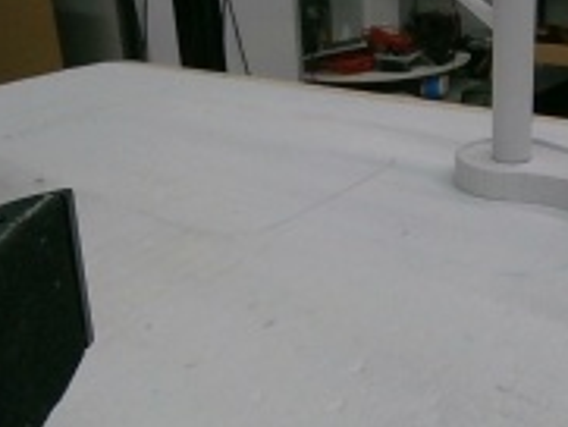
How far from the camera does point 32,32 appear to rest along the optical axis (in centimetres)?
211.9

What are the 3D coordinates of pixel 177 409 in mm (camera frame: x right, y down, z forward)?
(-32, 59, 211)

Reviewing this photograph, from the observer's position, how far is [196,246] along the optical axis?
0.314 metres

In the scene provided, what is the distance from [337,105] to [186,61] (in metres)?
1.224

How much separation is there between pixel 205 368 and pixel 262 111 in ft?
1.056

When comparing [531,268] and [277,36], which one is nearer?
[531,268]

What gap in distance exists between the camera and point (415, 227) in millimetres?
310

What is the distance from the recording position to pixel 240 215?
0.342m

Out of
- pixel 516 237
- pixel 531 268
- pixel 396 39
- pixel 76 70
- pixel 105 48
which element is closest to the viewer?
pixel 531 268

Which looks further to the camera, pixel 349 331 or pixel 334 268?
pixel 334 268

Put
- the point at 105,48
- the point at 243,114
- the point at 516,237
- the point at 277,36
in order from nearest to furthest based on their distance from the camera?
the point at 516,237 < the point at 243,114 < the point at 105,48 < the point at 277,36

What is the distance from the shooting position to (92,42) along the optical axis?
8.286ft

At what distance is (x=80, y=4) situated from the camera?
2487 millimetres

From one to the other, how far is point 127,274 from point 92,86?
412 millimetres

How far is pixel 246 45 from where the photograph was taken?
2.751 m

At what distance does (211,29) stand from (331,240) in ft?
4.650

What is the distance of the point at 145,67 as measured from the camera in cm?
73.1

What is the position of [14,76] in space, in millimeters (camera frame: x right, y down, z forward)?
(-813, -416, 2109)

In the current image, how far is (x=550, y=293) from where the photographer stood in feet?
0.808

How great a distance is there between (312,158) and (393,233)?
0.396ft

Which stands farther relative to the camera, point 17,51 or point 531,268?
point 17,51

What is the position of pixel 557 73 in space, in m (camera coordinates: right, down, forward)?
(0.739, -0.378, 1.778)

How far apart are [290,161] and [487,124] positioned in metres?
0.140
